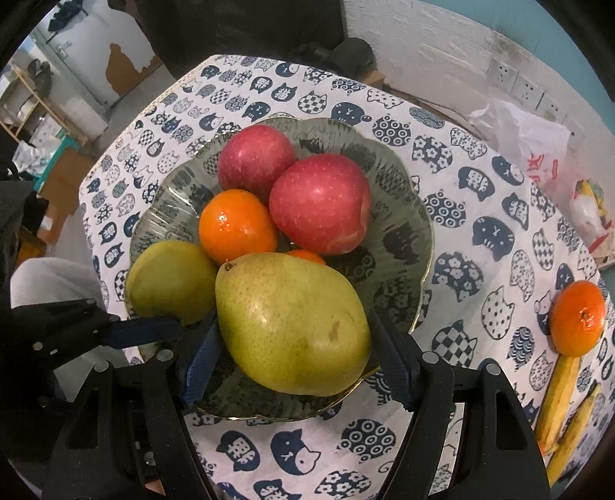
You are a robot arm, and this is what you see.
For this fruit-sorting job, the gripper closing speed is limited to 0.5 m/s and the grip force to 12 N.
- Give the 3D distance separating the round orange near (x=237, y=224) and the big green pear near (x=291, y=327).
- The distance from the round orange near (x=237, y=224) to the big green pear near (x=291, y=327) is 94 mm.
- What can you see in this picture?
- My black gripper is around a large yellow-green fruit above a glass bowl of fruit, on a table with a cat-patterned cloth.
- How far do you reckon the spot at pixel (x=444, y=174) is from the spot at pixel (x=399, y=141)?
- The direct distance between the spot at pixel (x=444, y=174) and the spot at pixel (x=399, y=141) works out to 56 mm.
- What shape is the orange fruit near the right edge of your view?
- Round, like a ball
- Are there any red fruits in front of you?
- Yes, there are.
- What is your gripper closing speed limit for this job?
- My gripper closing speed is limited to 0.5 m/s.
